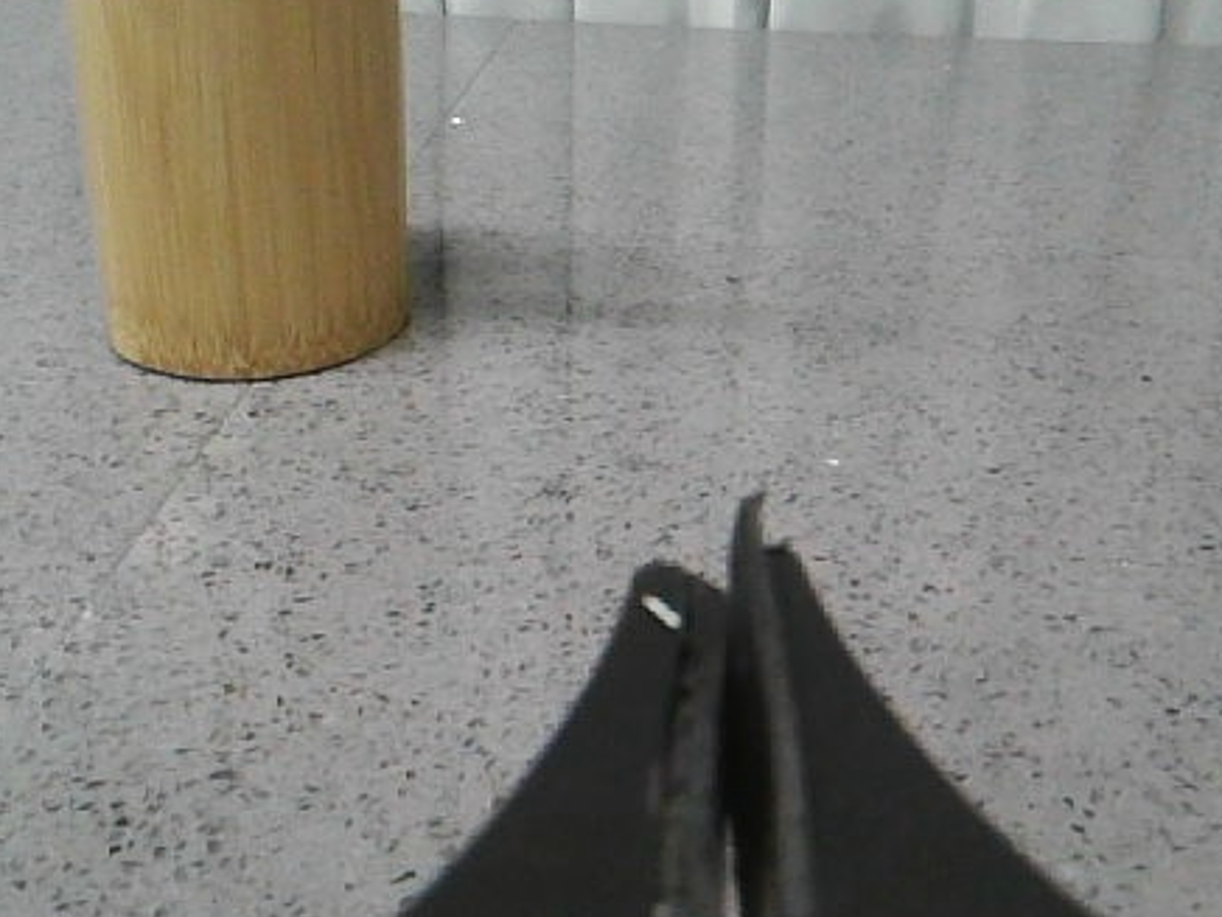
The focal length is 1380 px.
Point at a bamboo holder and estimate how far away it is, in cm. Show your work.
Pixel: (236, 99)
Edge pixels: (79, 105), (401, 91)
Apparent size = √((401 - 79)² + (105 - 91)²) = 322 px
True size ≈ 7.7 cm
Distance = focal length · true size / apparent size = 1380 · 7.7 / 322 = 33.0 cm
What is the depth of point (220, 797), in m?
0.22
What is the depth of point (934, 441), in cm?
34.0
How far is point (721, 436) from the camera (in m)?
0.34
